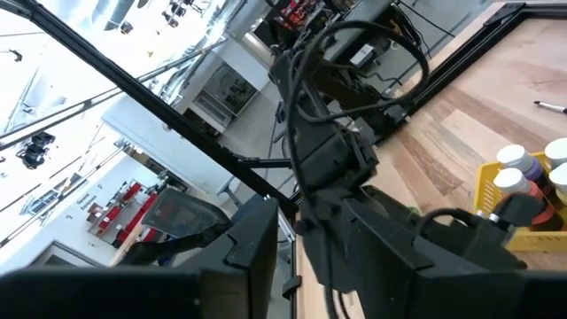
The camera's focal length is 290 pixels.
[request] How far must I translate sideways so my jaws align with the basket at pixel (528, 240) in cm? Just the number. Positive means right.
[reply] 26.8
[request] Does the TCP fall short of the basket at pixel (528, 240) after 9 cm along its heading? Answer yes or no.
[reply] Yes
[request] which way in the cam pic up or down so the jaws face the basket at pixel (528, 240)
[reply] down
